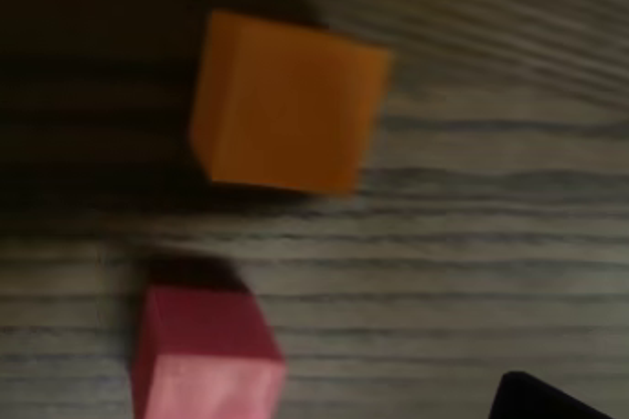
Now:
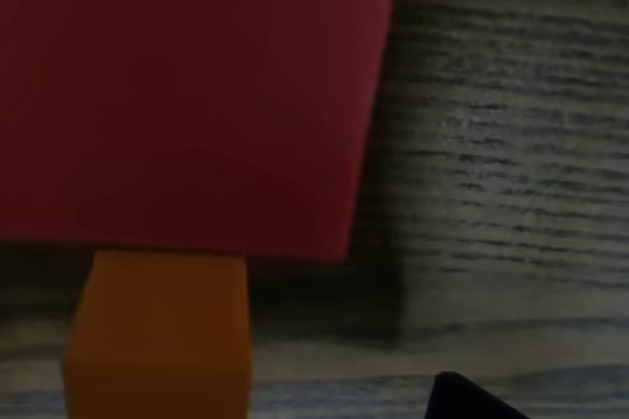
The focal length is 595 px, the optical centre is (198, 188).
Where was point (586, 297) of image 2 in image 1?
[555, 105]
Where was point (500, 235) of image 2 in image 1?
[508, 41]
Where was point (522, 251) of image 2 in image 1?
[520, 58]
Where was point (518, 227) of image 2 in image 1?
[520, 36]
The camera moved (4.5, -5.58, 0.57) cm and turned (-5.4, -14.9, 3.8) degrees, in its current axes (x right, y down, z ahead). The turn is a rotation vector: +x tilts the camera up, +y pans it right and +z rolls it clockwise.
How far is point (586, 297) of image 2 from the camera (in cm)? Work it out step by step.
Same point in image 1: (555, 105)
Lens distortion: small
With the camera's turn undone = (555, 105) rotated by (5.4, 14.9, -3.8) degrees = (813, -16)
Parallax in y = -16 − 297 = -313 px
Pixels from centre = -16 − 188 = -204 px
Depth = (focal length × move down − pixels from centre × move ahead) / parallax = (595 × (-5.58) − (-204) × 0.57) / (-313) = (-3320.1 − (-116.28)) / (-313) = -3203.82 / (-313) = 10.2 cm
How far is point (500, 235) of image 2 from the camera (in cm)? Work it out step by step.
Same point in image 1: (508, 41)
Lens distortion: small
With the camera's turn undone = (508, 41) rotated by (5.4, 14.9, -3.8) degrees = (742, -89)
Parallax in y = -89 − 235 = -324 px
Pixels from centre = -89 − 188 = -277 px
Depth = (focal length × move down − pixels from centre × move ahead) / parallax = (595 × (-5.58) − (-277) × 0.57) / (-324) = (-3320.1 − (-157.89)) / (-324) = -3162.21 / (-324) = 9.8 cm
